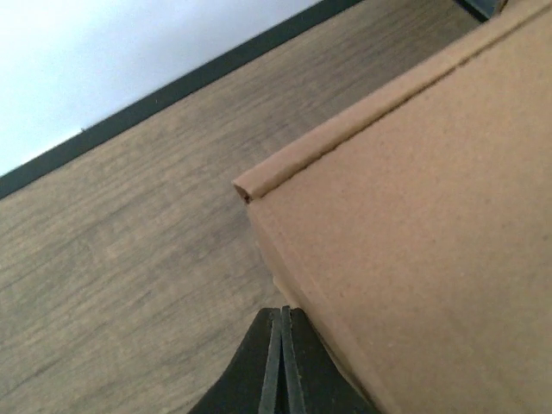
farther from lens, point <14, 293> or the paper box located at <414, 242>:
point <14, 293>
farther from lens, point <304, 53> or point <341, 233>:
point <304, 53>
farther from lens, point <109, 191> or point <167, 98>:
point <167, 98>
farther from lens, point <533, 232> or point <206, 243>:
point <206, 243>
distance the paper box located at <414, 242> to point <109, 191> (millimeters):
185
